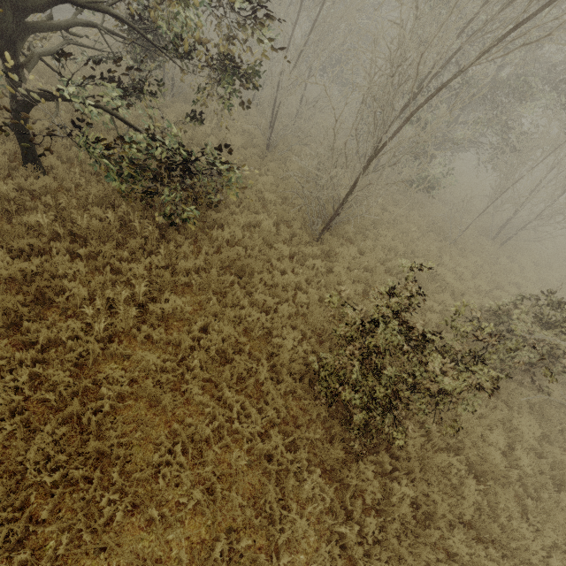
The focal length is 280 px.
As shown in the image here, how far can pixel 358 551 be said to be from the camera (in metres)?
4.27

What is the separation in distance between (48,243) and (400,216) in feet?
43.4

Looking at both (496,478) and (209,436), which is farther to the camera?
(496,478)

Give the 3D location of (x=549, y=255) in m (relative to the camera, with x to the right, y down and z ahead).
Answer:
(16.12, -1.68, 17.11)

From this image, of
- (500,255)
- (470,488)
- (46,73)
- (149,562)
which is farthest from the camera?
(500,255)

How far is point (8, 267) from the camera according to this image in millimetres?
4969

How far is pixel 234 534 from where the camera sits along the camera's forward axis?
3922mm

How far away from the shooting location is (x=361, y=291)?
866 cm

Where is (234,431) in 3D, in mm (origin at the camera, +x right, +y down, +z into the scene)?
(-866, 2660, 5082)

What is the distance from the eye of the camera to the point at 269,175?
11828mm

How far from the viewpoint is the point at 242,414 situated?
16.9 feet

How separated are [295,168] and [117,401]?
437 inches

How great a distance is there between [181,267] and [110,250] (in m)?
1.50

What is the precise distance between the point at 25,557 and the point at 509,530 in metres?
7.70

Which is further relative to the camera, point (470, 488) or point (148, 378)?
point (470, 488)

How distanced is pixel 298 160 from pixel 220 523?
29.8 feet

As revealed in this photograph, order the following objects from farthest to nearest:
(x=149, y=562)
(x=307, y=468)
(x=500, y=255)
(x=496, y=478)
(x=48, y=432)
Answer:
(x=500, y=255) → (x=496, y=478) → (x=307, y=468) → (x=48, y=432) → (x=149, y=562)

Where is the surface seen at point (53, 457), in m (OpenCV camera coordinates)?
(-3.21, 2.44, 3.96)

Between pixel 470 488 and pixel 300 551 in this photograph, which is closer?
pixel 300 551

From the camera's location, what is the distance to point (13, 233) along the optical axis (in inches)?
221

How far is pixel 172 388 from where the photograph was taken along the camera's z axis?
17.2 feet

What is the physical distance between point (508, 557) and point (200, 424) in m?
6.08

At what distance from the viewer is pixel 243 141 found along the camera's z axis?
1263cm
